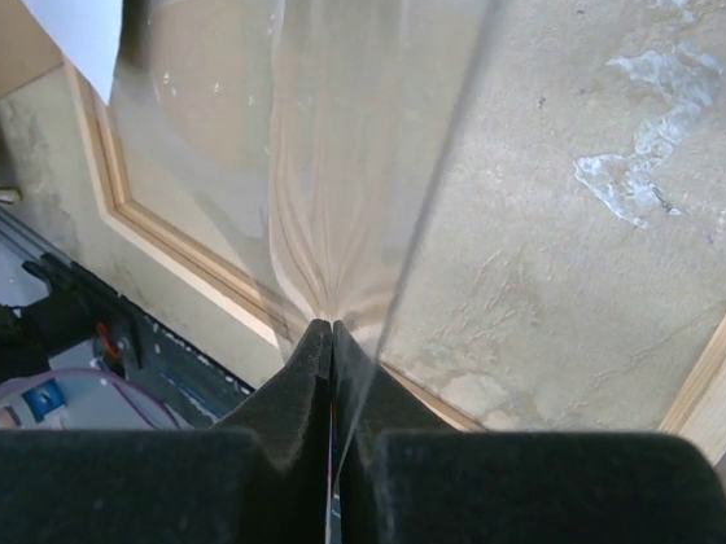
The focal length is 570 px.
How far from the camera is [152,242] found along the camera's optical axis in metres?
0.43

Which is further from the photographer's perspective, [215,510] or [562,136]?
[562,136]

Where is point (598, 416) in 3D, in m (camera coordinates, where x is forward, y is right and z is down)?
(0.246, 0.101, 0.062)

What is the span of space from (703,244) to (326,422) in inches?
6.43

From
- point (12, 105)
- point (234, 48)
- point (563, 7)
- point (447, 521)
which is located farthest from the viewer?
point (12, 105)

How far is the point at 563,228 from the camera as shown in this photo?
219 millimetres

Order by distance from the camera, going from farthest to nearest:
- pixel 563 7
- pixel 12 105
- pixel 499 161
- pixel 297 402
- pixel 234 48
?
pixel 12 105 > pixel 234 48 > pixel 499 161 > pixel 563 7 > pixel 297 402

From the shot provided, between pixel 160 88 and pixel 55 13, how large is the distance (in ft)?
0.33

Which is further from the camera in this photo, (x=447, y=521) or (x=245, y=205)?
(x=245, y=205)

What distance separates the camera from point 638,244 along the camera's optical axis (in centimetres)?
20.3

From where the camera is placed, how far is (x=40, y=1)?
378 mm

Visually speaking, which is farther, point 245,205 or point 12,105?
point 12,105

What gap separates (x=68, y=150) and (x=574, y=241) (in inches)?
17.92

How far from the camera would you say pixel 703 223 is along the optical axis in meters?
0.19

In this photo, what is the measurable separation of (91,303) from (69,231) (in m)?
0.08

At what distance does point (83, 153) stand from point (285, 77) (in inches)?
11.00

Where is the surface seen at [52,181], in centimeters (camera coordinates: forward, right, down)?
(55.4, -31.5, -9.1)

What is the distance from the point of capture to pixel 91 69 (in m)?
0.37

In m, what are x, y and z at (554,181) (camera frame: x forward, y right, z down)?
(0.213, 0.071, -0.034)

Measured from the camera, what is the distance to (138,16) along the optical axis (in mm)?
339

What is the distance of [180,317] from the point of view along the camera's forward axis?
1.600 feet

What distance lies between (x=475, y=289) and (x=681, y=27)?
13.0 centimetres

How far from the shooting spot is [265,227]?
1.145 ft
